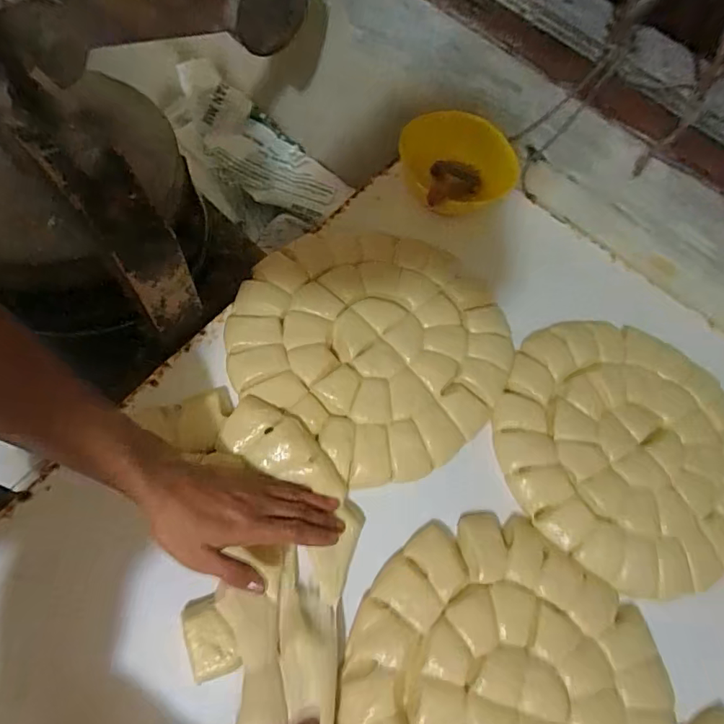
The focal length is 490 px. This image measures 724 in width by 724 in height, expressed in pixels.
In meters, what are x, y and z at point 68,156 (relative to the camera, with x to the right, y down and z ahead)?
(-0.239, -0.168, 0.402)

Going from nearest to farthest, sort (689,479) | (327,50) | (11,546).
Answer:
(11,546), (689,479), (327,50)

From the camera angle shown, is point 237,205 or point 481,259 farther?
point 237,205

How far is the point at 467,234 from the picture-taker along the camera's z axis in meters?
0.698

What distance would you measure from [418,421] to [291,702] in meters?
0.288

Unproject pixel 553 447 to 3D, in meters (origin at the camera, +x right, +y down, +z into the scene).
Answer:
(0.220, 0.098, 0.566)

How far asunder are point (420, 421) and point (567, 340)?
0.228 m

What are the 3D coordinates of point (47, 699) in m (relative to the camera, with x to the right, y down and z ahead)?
(-0.303, 0.325, 0.476)

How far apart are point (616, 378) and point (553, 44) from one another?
40.8 centimetres

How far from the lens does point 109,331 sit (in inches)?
24.31

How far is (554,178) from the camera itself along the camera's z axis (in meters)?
0.703

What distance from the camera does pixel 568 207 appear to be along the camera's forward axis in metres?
0.727

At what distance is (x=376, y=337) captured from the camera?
58.6cm

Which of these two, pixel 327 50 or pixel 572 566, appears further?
pixel 327 50

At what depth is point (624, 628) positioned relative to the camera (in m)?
0.501

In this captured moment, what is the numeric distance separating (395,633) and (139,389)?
1.223ft

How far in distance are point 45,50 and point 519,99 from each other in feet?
1.777

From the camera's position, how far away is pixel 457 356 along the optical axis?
59.2cm

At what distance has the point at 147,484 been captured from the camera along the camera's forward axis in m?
0.401

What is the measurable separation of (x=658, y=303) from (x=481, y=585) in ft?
1.616

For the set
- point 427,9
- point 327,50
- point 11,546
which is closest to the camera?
point 11,546

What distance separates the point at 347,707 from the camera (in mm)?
452
